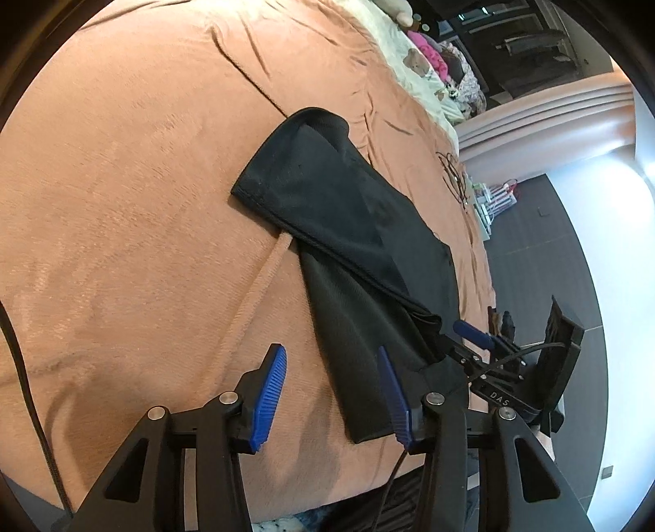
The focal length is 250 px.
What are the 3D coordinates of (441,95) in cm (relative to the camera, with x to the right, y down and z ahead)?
(69.3, -116.8, 114.3)

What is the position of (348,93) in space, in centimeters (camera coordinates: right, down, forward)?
(3.3, -34.2, 36.5)

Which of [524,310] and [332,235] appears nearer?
[332,235]

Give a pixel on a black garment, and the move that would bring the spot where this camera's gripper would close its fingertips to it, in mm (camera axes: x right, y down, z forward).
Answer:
(360, 229), offset (27, -81, 87)

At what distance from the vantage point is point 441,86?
1094 millimetres

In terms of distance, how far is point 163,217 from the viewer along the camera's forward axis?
0.107 m

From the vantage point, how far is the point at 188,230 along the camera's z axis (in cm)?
11.8

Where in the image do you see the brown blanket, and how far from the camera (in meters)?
(143, 205), 0.099 meters

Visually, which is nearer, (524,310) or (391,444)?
(391,444)

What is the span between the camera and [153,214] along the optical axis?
103 millimetres

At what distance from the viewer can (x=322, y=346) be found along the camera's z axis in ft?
0.562

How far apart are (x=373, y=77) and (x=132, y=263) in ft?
2.440

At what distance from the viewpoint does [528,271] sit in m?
1.310

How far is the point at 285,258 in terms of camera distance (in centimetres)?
16.7

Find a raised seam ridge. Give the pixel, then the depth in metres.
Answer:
(254, 299), 0.138 metres

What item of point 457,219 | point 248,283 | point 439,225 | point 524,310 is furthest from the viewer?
point 524,310

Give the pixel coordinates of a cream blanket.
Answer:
(409, 49)

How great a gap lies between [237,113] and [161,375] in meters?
0.194

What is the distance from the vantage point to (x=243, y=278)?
13.7 cm

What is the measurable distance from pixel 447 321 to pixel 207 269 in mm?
324

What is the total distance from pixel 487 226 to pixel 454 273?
1468 millimetres
